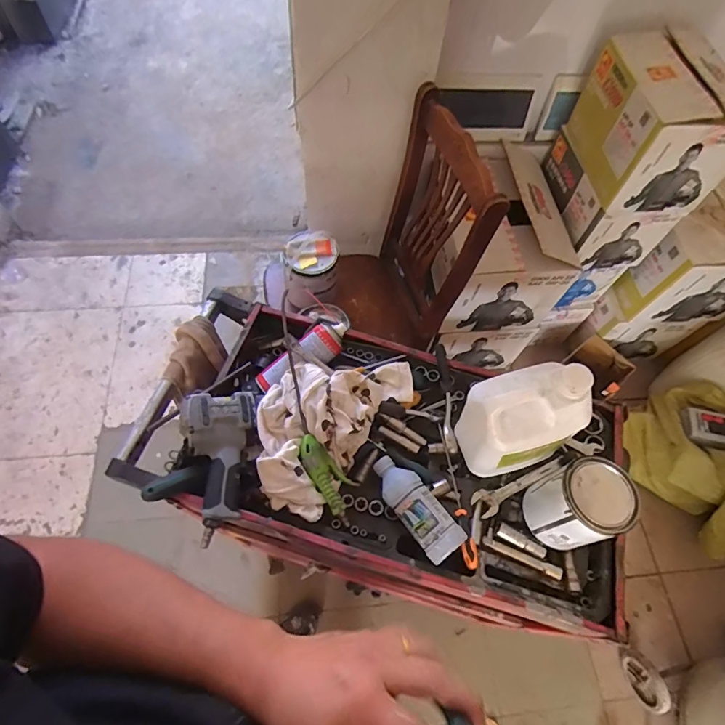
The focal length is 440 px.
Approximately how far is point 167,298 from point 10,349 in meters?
0.557

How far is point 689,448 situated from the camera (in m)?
1.337

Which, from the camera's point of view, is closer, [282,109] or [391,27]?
[391,27]

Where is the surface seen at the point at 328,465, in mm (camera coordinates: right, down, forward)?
(-54, 163, 699)

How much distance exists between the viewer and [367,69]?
1.019 metres

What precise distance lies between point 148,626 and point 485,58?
1416mm

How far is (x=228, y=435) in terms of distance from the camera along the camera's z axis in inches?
26.64

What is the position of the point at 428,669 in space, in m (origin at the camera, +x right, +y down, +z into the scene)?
(0.046, 0.214, 0.306)

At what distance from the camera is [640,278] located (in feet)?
4.674

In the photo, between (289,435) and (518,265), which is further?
(518,265)

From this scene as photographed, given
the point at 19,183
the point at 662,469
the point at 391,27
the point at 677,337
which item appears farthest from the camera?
the point at 19,183

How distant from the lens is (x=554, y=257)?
113.9 centimetres

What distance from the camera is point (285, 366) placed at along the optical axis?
78.5 cm

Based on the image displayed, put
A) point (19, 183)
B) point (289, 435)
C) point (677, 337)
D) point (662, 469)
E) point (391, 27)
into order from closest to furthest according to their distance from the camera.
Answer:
point (289, 435)
point (391, 27)
point (662, 469)
point (677, 337)
point (19, 183)

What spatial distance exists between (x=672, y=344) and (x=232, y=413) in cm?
170.1

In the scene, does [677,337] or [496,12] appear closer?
[496,12]

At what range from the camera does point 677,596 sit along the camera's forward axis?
4.588 ft

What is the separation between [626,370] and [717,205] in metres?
0.568

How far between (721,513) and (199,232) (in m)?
2.133

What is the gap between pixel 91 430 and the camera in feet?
4.898

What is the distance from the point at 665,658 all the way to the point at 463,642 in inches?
23.72

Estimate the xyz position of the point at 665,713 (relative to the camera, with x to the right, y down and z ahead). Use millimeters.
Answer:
(818, 948, 1190)

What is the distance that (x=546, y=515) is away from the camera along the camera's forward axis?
25.49 inches
